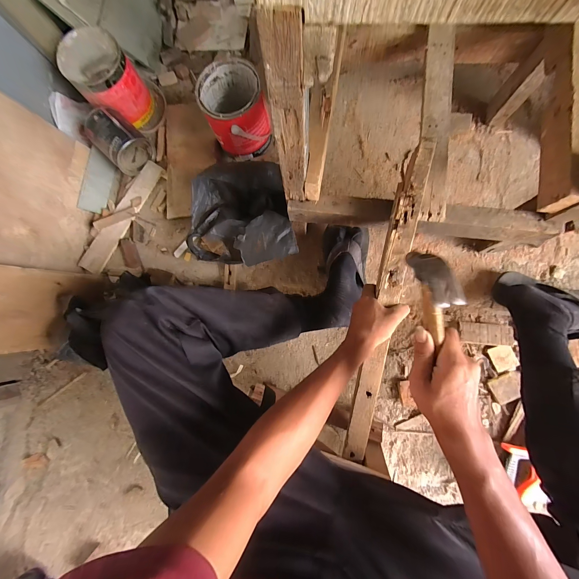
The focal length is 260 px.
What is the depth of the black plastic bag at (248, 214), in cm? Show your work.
Edges: (186, 241), (296, 242)
Actual span ~ 27.5 cm
Span in pixels = sqrt((296 - 186)**2 + (242 - 241)**2) = 110 px
Depth = focal length * actual span / span in pixels = 260 * 27.5 / 110 = 65.0 cm
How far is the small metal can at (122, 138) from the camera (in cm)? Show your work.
Edges: (88, 113), (144, 165)
Actual span ~ 20.8 cm
Span in pixels = sqrt((144 - 88)**2 + (165 - 113)**2) = 76 px
Depth = focal length * actual span / span in pixels = 260 * 20.8 / 76 = 71.2 cm
